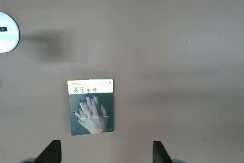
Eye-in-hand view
**How distant is the book at 92,107 from the gripper fingertips?**
0.440 m

